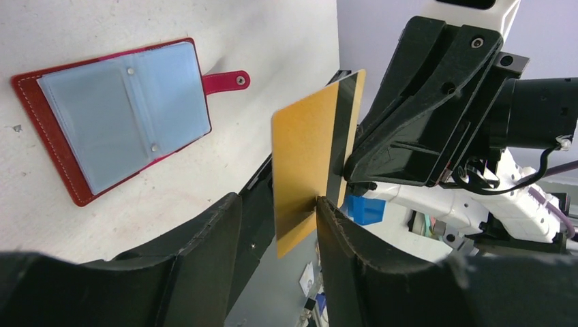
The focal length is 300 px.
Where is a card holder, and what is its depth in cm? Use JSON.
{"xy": [115, 107], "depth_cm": 23.7}
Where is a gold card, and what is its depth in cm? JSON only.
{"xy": [313, 125], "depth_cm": 11.6}
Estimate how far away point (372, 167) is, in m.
0.166
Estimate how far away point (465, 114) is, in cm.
19.2
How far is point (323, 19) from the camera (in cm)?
55.8
